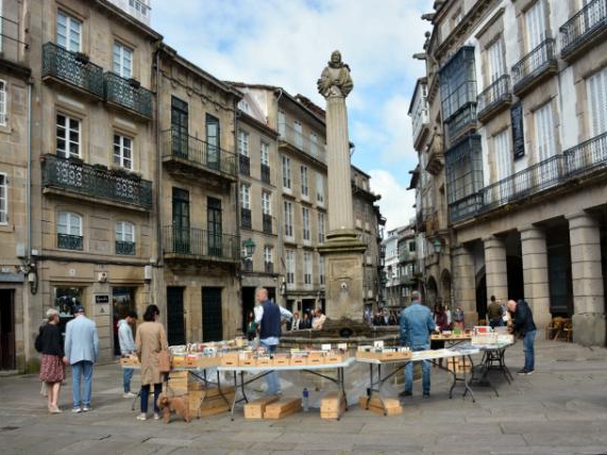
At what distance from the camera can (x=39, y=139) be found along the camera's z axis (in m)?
19.1

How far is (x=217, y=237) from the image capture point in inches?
1109

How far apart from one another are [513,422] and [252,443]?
3.36 m

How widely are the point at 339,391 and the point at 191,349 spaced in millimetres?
2800

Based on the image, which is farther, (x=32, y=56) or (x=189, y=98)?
(x=189, y=98)

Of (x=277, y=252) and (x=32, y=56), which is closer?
(x=32, y=56)

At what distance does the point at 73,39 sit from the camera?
68.5 ft

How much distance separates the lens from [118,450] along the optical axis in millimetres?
7769

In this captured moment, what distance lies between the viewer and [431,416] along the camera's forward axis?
29.6ft

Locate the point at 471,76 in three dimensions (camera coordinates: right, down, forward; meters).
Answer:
(6.32, -5.70, 24.27)

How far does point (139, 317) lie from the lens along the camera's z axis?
22895 millimetres

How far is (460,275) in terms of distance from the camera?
26314mm

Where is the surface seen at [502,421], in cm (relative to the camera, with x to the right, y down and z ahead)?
(259, 253, 841)

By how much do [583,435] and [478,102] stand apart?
18.4 meters

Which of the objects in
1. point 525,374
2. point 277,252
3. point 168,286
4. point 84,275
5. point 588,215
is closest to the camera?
point 525,374

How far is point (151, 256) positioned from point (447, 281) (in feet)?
45.1

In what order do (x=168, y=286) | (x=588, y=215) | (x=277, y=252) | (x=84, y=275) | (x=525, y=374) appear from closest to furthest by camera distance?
(x=525, y=374) → (x=588, y=215) → (x=84, y=275) → (x=168, y=286) → (x=277, y=252)

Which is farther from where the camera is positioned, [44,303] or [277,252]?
[277,252]

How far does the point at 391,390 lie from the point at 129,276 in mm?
13300

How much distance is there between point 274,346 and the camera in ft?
37.5

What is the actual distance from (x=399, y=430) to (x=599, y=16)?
509 inches

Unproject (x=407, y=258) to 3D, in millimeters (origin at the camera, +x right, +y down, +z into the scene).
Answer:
(12484, 3758, 77283)

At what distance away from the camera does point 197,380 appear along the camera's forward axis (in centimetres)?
1126
